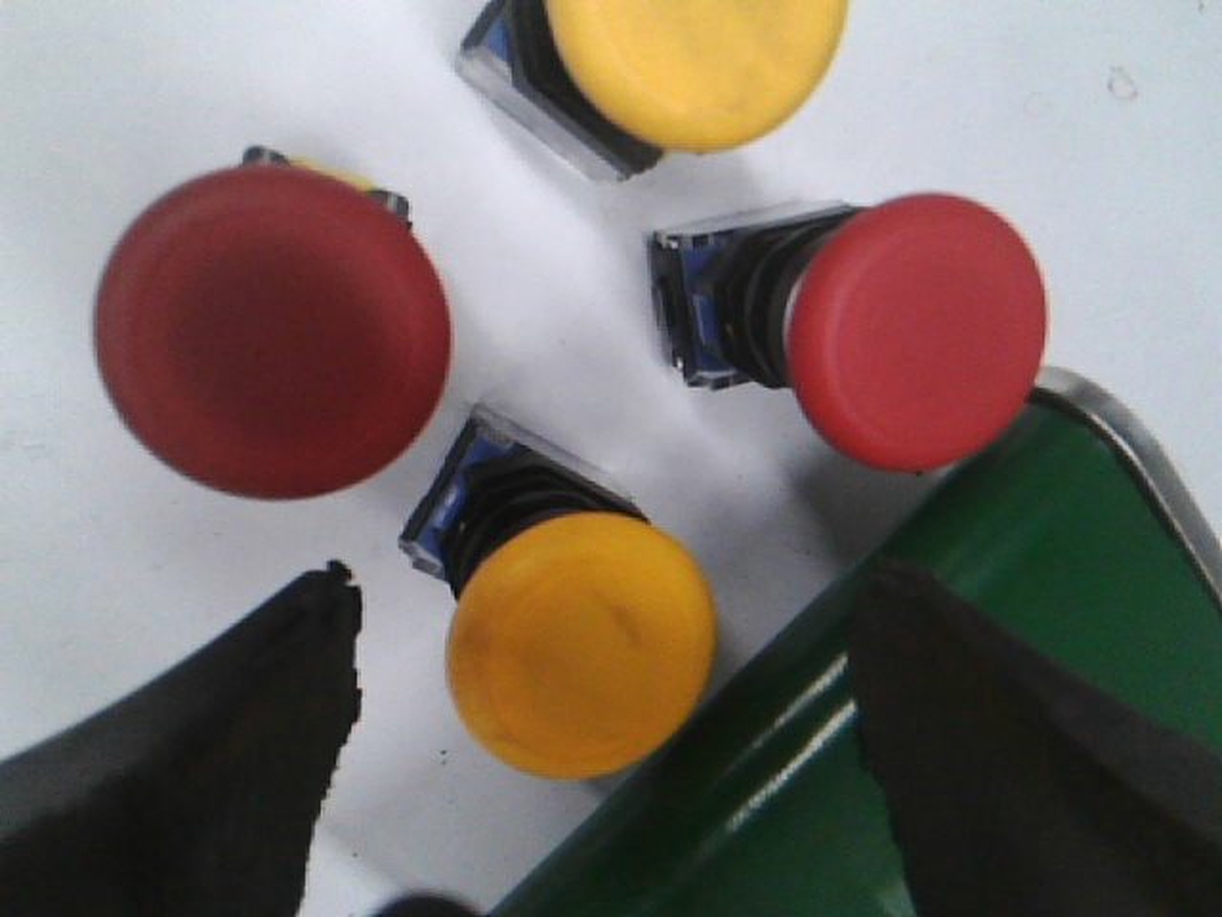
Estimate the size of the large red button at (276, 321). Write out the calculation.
Actual span ≈ 3.8 cm
Endpoints: (220, 489), (325, 175)
Span in pixels = √((325 - 220)² + (489 - 175)²) = 331 px
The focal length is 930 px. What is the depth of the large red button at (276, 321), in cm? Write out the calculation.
Depth = focal length × actual span / span in pixels = 930 × 3.8 / 331 = 10.7 cm
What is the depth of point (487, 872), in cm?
21.2
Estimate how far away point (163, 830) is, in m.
0.072
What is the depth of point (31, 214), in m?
0.164
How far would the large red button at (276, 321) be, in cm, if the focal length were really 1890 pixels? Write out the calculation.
Depth = focal length × actual span / span in pixels = 1890 × 3.8 / 331 = 21.7 cm
